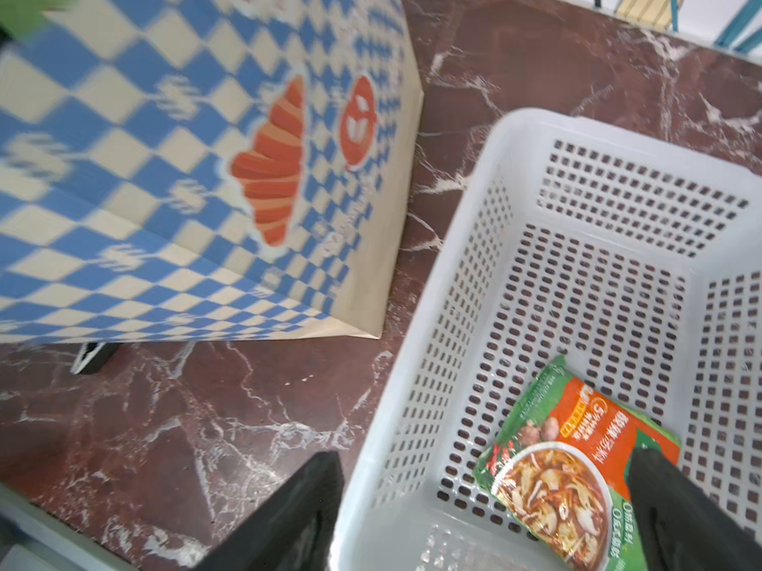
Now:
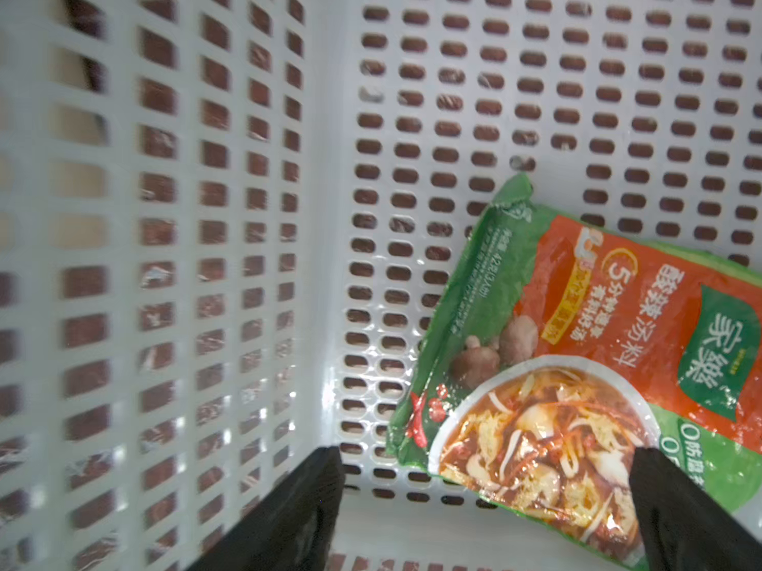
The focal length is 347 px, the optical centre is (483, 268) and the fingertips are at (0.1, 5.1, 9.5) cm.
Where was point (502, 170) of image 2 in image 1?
[553, 351]
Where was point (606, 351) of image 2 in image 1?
[589, 449]
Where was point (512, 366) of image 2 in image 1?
[544, 442]
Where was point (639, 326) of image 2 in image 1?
[606, 440]
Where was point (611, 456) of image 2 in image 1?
[586, 512]
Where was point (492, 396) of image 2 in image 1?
[532, 455]
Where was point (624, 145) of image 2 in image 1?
[606, 354]
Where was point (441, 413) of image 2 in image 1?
[507, 457]
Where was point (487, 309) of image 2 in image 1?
[538, 409]
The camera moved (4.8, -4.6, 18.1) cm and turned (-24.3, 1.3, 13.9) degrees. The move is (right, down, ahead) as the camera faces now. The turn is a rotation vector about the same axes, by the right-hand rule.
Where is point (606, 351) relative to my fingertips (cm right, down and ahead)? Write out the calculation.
Same point in image 1: (589, 449)
Lens distortion: small, but non-square pixels can throw off triangulation
Depth ≈ 14.1 cm
Right of the camera ≈ 5.0 cm
Down from the camera ≈ 3.2 cm
Offset = (right, down, depth) - fingertips = (5.0, 3.2, 14.1) - (0.1, 5.1, 9.5) = (4.9, -1.9, 4.6) cm
Between the fingers? no
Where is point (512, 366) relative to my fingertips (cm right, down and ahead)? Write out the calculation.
Same point in image 1: (544, 442)
Lens distortion: small, but non-square pixels can throw off triangulation
Depth ≈ 13.7 cm
Right of the camera ≈ 1.1 cm
Down from the camera ≈ 3.6 cm
Offset = (right, down, depth) - fingertips = (1.1, 3.6, 13.7) - (0.1, 5.1, 9.5) = (1.0, -1.5, 4.2) cm
Between the fingers? no
